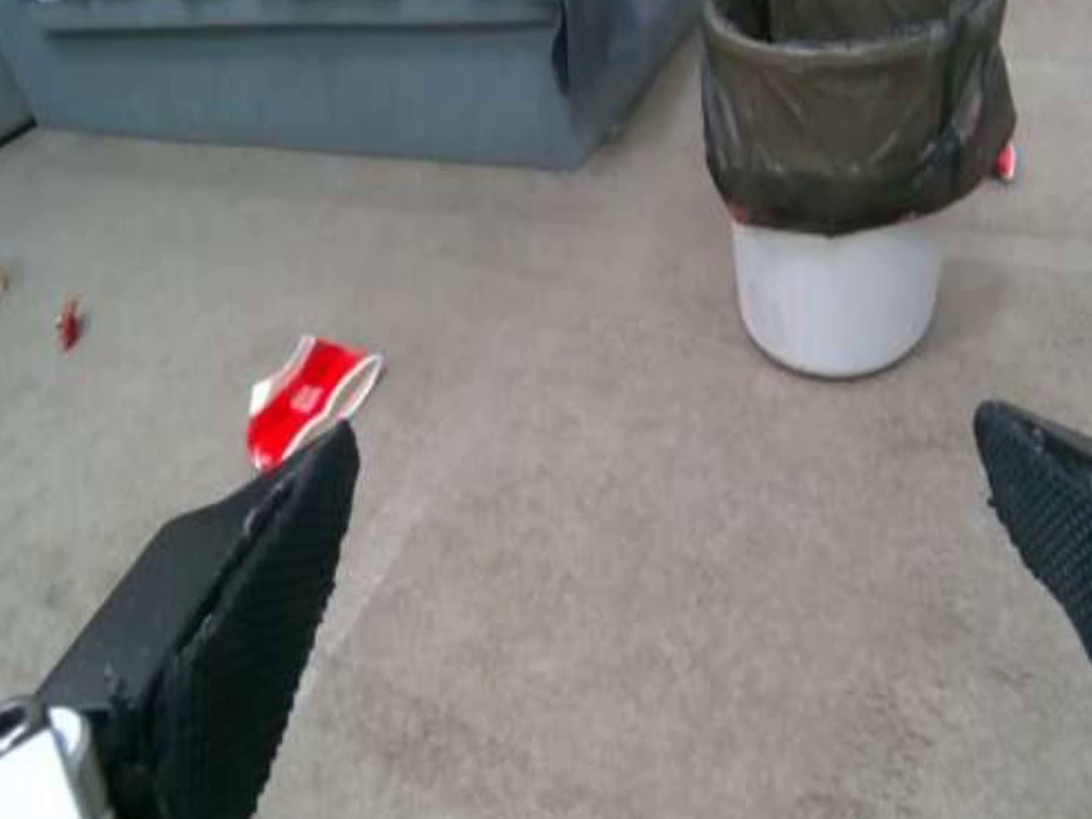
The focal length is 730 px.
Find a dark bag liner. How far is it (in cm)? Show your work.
Position in the image: (858, 109)
Endpoints: (704, 88), (1006, 72)
Size in the image = √((1006 − 704)² + (88 − 72)²) = 302 px
True size ≈ 24.8 cm
Depth = focal length × true size ÷ size in the image = 730 × 24.8 ÷ 302 = 59.9 cm
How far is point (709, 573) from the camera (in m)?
0.591
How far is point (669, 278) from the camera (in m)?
0.868
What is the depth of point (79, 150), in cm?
142.2
